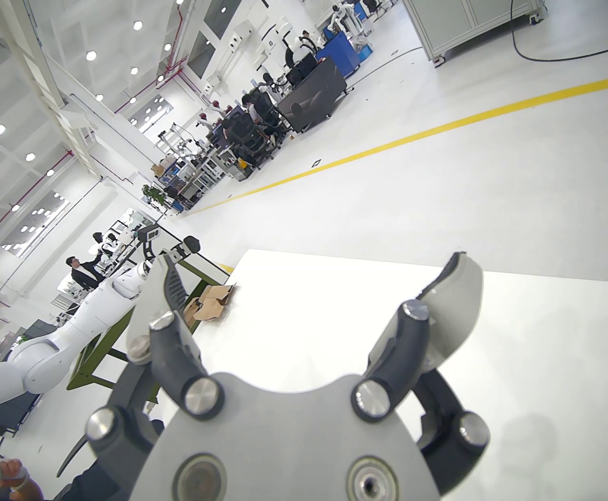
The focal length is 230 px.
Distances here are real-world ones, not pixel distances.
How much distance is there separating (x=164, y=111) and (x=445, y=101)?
7.451 meters

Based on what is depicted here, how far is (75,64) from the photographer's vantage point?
4.430 metres

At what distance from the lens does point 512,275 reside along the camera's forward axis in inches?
11.35

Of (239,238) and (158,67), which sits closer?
(239,238)

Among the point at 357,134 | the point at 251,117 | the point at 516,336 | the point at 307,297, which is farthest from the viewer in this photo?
the point at 251,117

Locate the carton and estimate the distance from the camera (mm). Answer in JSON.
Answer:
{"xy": [211, 304], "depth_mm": 791}

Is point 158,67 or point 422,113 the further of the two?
point 158,67

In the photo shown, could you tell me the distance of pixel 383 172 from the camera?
1.764 metres

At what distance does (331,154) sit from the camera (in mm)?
2673

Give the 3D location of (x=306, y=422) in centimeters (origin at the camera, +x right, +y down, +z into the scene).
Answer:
(0.2, 4.7, 5.3)

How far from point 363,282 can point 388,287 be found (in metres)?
0.056

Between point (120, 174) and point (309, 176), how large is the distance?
6.291 meters

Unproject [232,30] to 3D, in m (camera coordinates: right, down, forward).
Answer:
(-1.586, -5.172, 5.403)

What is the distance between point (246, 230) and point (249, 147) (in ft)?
5.961

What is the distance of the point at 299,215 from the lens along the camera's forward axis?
224.6 centimetres

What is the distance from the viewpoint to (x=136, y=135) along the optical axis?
515.3 centimetres

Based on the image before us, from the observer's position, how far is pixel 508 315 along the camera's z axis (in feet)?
0.876

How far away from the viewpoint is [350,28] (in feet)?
12.445
